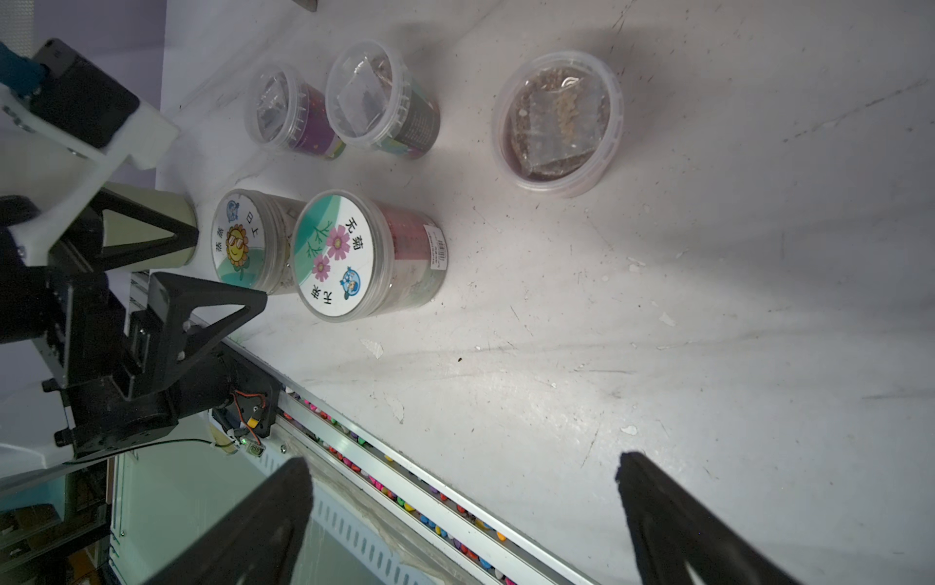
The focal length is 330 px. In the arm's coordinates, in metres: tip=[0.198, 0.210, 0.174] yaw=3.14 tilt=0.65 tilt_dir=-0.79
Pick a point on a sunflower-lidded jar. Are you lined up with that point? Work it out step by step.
Sunflower-lidded jar: pixel (254, 218)
Spot straight below the gripper: (569, 357)
Offset right in the picture ≈ -0.221 m
Offset up in the picture ≈ 0.096 m
Picture right, in the arm's axes = (cos(yaw), sin(yaw)) = (cos(3.14), sin(3.14)) = (-1.000, 0.002)
Picture up, in the arm's axes = (-sin(yaw), cos(yaw)) = (-0.002, -1.000)
Move = offset right · picture right + offset up · picture up = -0.221 · (-1.000, 0.002) + 0.096 · (-0.002, -1.000) = (0.221, -0.096) m
New position = tip + move = (0.198, 0.210) + (0.221, -0.096) = (0.419, 0.114) m
Distance to move = √(0.221² + (-0.096)²) = 0.241 m
Lined up (within 0.02 m)? 0.241 ≥ 0.02, so no
